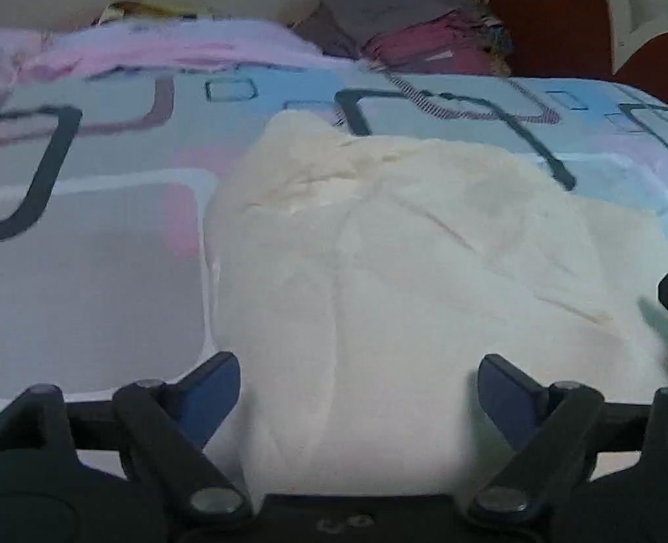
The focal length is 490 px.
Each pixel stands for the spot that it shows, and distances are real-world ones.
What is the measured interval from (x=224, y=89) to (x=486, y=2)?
1473 mm

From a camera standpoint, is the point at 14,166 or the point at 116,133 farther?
the point at 116,133

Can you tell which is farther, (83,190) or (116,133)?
(116,133)

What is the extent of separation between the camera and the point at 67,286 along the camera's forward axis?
30.4 centimetres

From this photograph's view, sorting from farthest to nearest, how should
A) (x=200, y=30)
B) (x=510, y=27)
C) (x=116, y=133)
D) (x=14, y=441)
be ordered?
(x=510, y=27), (x=200, y=30), (x=116, y=133), (x=14, y=441)

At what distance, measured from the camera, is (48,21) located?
1408 millimetres

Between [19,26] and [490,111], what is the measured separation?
1.73m

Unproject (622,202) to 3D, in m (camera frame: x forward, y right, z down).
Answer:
(0.499, 0.339, -0.078)

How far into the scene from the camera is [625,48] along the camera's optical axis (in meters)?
1.13

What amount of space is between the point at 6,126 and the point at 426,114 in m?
0.52

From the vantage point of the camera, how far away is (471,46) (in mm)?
1384

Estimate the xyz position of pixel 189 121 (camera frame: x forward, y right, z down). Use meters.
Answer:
(0.504, -0.161, -0.163)

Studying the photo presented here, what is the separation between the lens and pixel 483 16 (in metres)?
1.41

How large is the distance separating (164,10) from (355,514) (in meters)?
1.69

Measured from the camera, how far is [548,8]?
52.61 inches

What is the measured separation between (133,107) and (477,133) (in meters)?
0.42

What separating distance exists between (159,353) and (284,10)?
184.0 cm

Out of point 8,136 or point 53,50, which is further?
point 53,50

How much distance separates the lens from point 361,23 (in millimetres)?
1466

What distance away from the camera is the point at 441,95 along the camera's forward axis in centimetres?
65.6

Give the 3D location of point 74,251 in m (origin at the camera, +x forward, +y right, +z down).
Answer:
(0.328, -0.194, -0.012)

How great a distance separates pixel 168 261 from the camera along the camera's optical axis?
0.34 metres

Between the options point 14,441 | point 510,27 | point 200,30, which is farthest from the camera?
point 510,27
